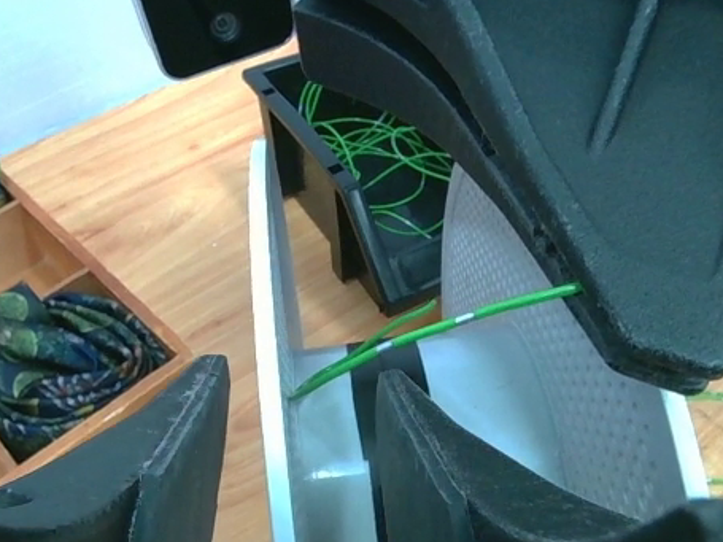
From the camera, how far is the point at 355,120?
47.0 centimetres

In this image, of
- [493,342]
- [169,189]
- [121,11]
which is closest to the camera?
[493,342]

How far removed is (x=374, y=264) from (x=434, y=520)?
0.852 ft

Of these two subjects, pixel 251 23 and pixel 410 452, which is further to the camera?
pixel 251 23

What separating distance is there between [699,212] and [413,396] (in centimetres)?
5.3

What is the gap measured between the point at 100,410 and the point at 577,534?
0.262 metres

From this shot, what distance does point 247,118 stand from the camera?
0.531 meters

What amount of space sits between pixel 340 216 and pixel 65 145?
28.0 centimetres

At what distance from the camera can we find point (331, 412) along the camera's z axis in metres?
0.167

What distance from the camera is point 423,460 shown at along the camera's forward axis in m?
0.092

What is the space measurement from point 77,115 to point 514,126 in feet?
1.679

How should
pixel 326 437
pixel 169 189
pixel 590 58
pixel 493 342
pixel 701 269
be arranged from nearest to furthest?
pixel 701 269 → pixel 590 58 → pixel 326 437 → pixel 493 342 → pixel 169 189

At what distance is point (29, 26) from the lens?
1.579 ft

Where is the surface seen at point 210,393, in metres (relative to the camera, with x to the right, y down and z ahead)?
(-0.027, 0.022, 0.119)

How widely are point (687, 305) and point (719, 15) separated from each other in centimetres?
5.9

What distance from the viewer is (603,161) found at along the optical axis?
0.106 metres

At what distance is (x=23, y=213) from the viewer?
0.391 meters

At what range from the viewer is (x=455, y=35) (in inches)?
4.68

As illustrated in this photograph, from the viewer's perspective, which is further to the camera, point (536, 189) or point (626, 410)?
point (626, 410)

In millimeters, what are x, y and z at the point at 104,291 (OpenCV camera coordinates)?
(-131, 10, 339)

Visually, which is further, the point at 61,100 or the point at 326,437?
the point at 61,100

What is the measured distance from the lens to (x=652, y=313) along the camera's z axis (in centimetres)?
9.1

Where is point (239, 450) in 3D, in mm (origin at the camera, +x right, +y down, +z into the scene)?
(-59, 86, 321)
